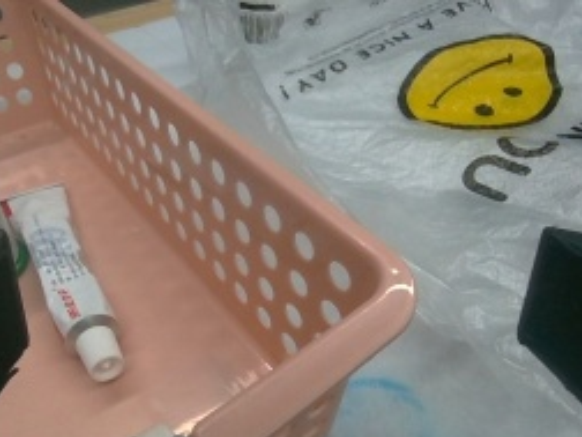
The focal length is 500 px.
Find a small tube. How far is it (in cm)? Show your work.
Position in the image: (79, 306)
Opposite edges: (45, 295), (92, 276)
Apparent size = sqrt((92 - 45)^2 + (295 - 276)^2) = 51 px
Real size: about 2.0 cm
Depth = focal length * real size / apparent size = 500 * 2.0 / 51 = 19.6 cm
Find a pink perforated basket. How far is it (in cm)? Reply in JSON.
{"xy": [259, 292], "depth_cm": 18.2}
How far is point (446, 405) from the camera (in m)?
0.188
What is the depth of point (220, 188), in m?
0.175
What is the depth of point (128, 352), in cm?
20.3
